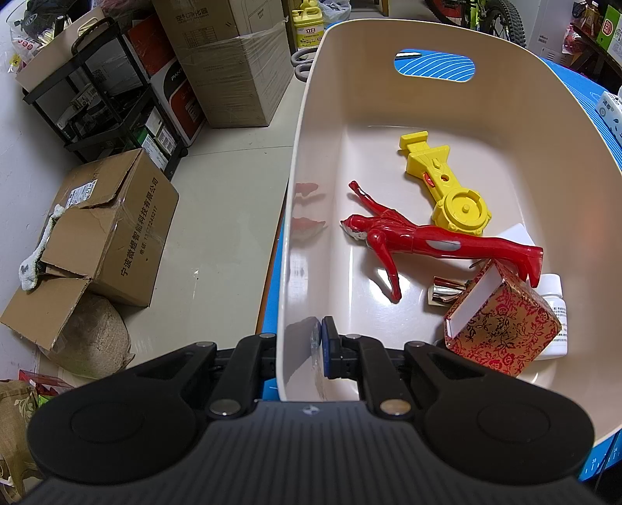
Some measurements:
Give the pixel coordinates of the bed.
This image doesn't seem to have a bed in it.
What distance is the yellow toy launcher from the camera at? Tell me briefly.
Around 8.3 inches.
Find the cream bin. Give the pixel, then the depth in inches.
(350, 97), 9.6 inches
Does the torn cardboard box lie farther from the camera than the point at (297, 47)? Return a boolean.
False
